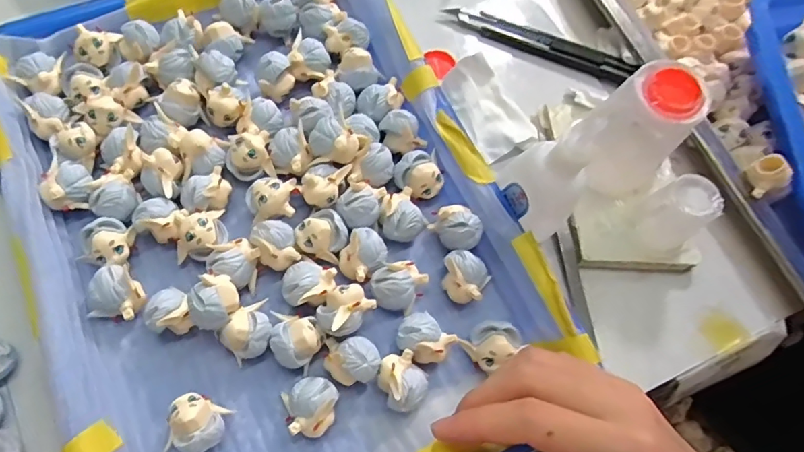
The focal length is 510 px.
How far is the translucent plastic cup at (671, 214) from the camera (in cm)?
27.8
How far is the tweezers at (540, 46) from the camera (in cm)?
34.8
